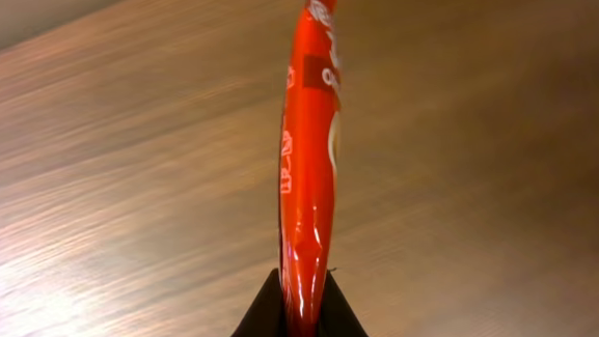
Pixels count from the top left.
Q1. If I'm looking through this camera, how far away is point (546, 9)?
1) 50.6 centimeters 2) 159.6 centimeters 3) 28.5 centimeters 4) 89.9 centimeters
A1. 3

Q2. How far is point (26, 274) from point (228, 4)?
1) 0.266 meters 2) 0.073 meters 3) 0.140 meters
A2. 1

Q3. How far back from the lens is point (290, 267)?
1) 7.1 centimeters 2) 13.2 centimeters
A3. 1

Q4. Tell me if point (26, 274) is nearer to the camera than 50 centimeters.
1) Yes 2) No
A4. 1

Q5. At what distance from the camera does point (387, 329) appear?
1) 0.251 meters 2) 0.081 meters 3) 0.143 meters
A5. 1

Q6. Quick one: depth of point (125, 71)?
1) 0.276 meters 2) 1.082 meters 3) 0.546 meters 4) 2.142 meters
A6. 1

